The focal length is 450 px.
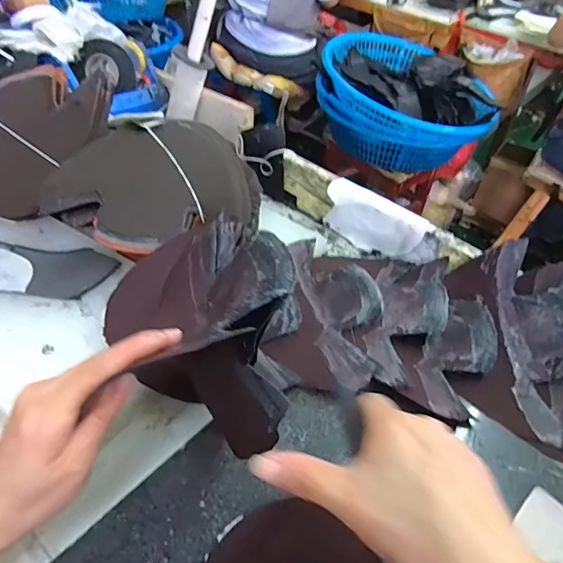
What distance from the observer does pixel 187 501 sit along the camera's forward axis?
0.354 m

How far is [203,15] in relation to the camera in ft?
2.039

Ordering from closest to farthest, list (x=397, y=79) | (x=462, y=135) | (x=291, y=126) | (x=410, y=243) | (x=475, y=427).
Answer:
(x=475, y=427) < (x=410, y=243) < (x=462, y=135) < (x=397, y=79) < (x=291, y=126)

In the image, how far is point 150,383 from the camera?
435mm

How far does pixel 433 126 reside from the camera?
1.133m

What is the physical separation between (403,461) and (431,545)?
3.6 centimetres

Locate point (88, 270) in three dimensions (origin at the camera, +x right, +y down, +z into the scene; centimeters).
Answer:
(-21.3, -1.2, 49.6)

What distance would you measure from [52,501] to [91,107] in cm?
45.3

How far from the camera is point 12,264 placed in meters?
0.496

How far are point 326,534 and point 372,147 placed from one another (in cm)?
113.1

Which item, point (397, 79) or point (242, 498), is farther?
point (397, 79)

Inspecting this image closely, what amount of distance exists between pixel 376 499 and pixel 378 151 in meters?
1.169

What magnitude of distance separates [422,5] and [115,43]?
1180 mm

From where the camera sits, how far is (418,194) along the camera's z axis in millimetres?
1437

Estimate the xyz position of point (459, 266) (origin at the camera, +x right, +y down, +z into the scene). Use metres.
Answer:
(0.212, -0.018, 0.533)

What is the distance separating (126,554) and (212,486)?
7.5cm

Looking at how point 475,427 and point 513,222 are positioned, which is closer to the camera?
point 475,427

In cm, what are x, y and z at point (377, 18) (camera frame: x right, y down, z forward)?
(31.7, -86.6, 147.5)

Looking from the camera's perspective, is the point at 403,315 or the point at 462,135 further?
the point at 462,135

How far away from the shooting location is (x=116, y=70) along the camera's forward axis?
2.383 ft

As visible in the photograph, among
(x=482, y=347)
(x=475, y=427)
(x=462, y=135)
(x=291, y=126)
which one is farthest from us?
(x=291, y=126)

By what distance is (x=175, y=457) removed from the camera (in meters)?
0.379

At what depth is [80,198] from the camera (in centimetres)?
49.4
